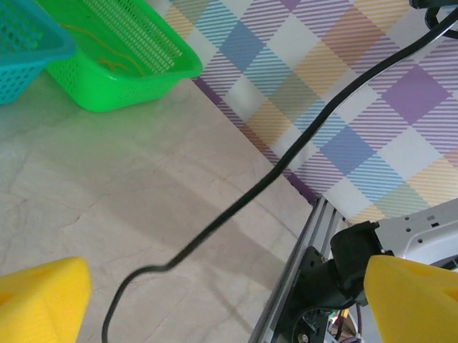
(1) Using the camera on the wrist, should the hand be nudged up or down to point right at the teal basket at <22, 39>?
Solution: up
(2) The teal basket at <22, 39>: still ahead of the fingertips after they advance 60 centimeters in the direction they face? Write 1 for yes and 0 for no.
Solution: 0
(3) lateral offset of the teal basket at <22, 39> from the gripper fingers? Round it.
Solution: 24 centimeters to the left
